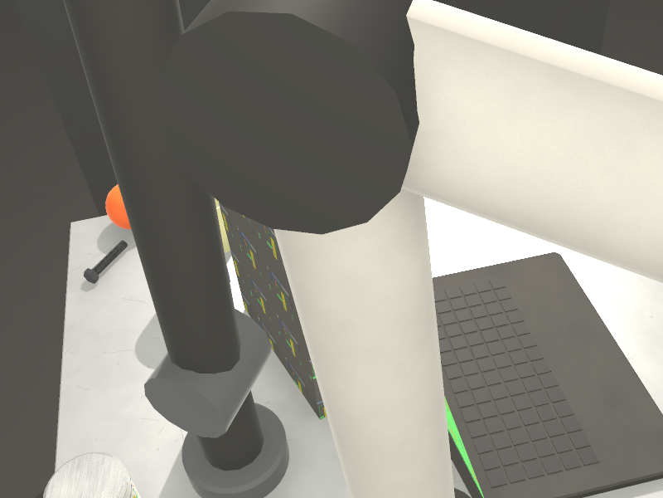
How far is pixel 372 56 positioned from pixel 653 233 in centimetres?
10.9

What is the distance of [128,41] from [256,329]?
32.4 cm

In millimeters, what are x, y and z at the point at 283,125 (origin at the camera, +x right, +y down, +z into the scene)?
(-16, -41, 247)

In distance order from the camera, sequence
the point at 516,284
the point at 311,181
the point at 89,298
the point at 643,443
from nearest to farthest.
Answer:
the point at 311,181, the point at 643,443, the point at 516,284, the point at 89,298

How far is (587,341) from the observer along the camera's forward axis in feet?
2.741

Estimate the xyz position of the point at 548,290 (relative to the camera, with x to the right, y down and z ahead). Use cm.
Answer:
(26.3, 5.1, 89.6)

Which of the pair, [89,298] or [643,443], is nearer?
[643,443]

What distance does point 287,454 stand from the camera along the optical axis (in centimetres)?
76.1

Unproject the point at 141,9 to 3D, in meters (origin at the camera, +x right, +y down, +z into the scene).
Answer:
(-0.102, -0.129, 0.398)

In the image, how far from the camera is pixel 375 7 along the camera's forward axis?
23.7 cm

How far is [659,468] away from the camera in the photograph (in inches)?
28.24

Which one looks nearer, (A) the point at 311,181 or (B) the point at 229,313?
(A) the point at 311,181

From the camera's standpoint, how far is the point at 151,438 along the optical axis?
2.641 ft

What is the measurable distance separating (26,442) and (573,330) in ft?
4.527

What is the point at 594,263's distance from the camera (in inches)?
36.96

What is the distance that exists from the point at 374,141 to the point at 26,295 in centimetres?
205.9

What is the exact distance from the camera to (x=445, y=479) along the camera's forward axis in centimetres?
45.0

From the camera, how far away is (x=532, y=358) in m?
0.823

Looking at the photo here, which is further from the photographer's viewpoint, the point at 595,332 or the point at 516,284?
the point at 516,284

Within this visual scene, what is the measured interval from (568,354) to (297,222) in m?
0.627

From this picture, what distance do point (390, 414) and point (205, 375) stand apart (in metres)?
0.278

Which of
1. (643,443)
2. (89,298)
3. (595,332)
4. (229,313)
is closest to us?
(229,313)

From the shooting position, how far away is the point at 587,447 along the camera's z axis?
740 millimetres
